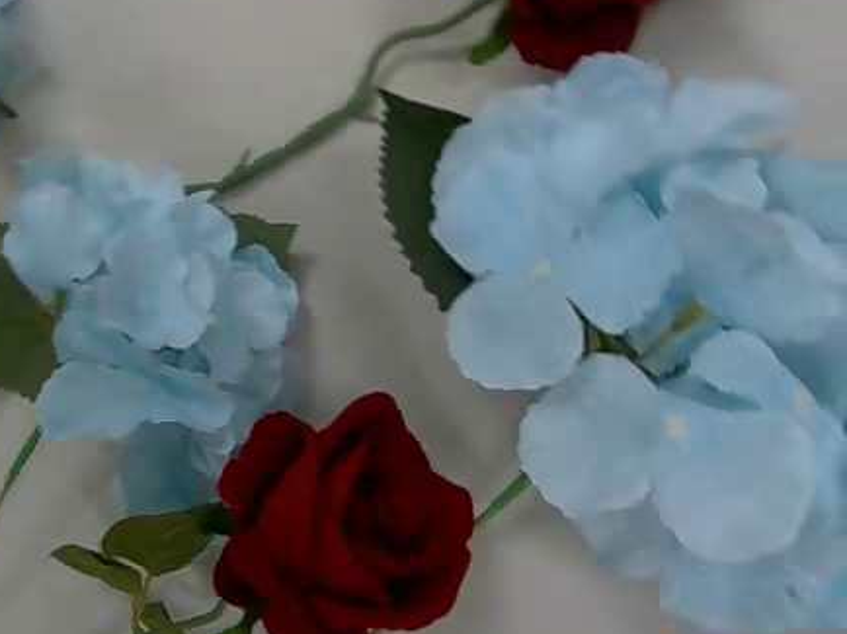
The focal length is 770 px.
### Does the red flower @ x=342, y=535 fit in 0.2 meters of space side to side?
Yes

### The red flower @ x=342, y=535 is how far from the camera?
It's roughly 23.0 centimeters from the lens.

